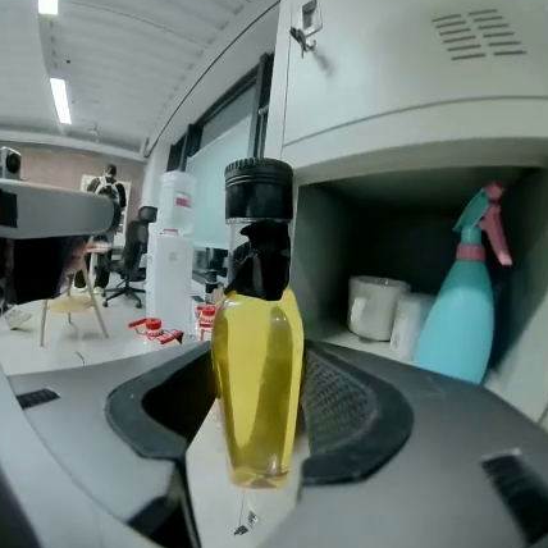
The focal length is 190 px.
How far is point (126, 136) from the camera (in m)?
3.296
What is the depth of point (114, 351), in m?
1.102
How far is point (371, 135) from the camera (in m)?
0.129
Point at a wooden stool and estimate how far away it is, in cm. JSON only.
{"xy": [86, 304], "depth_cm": 114.8}
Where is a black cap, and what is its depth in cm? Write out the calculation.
Position in the image: (257, 183)
Endpoints: (225, 188), (292, 188)
Apparent size = 292 - 225 = 67 px
True size ≈ 3.2 cm
Depth = focal length × true size / apparent size = 190 × 3.2 / 67 = 9.1 cm
